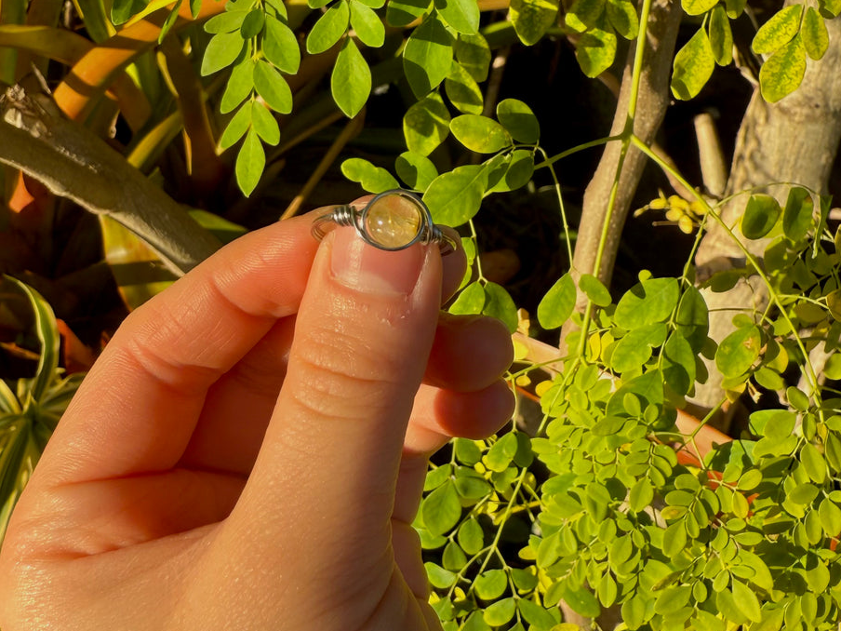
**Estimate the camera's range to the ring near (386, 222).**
Its depth is about 19.0 centimetres.

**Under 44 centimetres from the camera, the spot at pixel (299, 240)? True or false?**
True.

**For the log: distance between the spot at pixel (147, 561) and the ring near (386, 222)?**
Around 6.5 centimetres, point to point.

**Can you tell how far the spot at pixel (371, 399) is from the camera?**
It's roughly 18.1 centimetres from the lens.

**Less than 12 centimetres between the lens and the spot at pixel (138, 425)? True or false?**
False.

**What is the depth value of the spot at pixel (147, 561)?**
Close to 19.8 centimetres.

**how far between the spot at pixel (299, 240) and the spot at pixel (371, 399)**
Close to 3.8 centimetres.

